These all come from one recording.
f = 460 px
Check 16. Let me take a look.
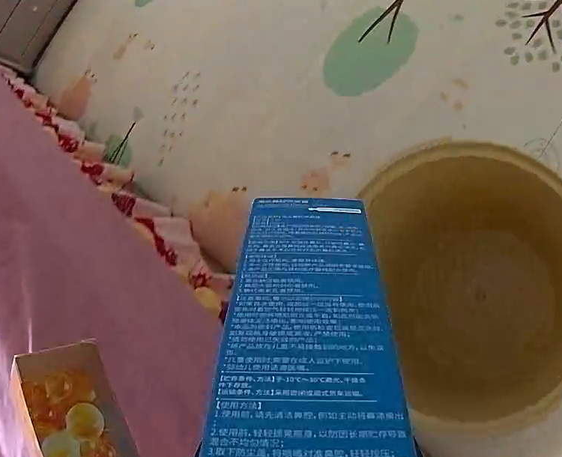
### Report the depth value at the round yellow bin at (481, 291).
Roughly 61.7 cm

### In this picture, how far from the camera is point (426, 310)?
Roughly 64.6 cm

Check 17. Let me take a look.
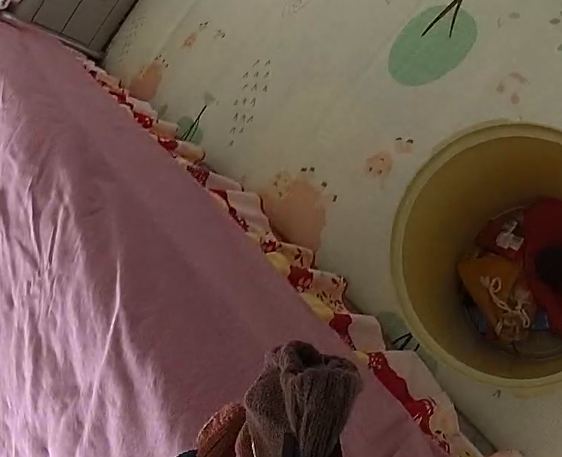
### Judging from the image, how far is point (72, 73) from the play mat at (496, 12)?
Roughly 89.9 cm

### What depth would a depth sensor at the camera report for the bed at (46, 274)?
Roughly 45.3 cm

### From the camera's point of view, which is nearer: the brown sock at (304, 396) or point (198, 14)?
The brown sock at (304, 396)

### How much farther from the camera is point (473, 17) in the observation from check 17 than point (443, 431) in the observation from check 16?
40.6 cm

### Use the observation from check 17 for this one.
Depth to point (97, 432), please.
Roughly 34.5 cm

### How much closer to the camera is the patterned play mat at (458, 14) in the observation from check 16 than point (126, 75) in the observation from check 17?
69.0 cm

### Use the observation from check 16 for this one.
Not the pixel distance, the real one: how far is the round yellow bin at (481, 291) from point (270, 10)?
Roughly 73.6 cm

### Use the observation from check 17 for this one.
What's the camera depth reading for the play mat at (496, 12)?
Roughly 75.4 cm

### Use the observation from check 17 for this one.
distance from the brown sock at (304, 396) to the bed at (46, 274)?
Roughly 42.9 cm

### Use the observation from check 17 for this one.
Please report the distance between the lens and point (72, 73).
Roughly 95.0 cm

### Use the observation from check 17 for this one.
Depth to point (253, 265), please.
Roughly 52.3 cm

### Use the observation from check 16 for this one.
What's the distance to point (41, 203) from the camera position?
Roughly 52.1 cm

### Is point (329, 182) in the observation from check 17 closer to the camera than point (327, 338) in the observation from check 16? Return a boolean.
False

